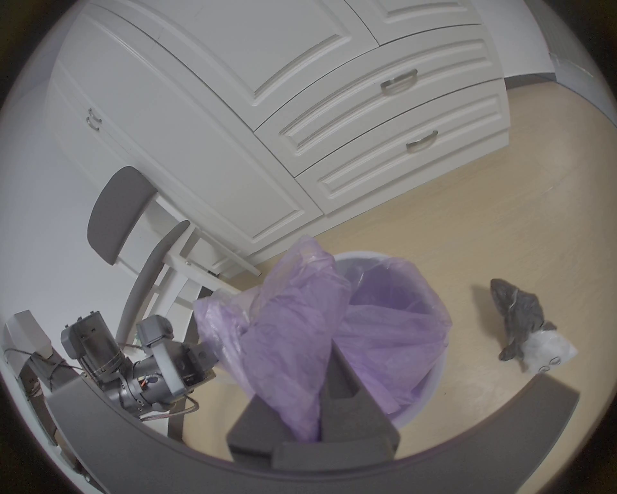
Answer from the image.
Q1. Please report how much more distance separates the camera from the surface at 245,256 than from the surface at 389,162. (in metres)
A1. Roughly 0.370 metres.

